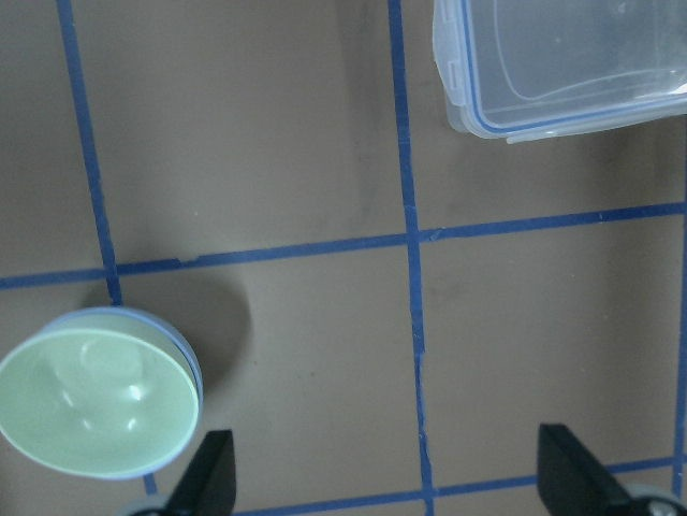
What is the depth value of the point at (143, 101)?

Roughly 37.8cm.

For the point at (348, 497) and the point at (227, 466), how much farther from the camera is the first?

Roughly 31.5cm.

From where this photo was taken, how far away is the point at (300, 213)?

Roughly 40.1cm.

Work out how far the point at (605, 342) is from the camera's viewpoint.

Roughly 43.6cm.

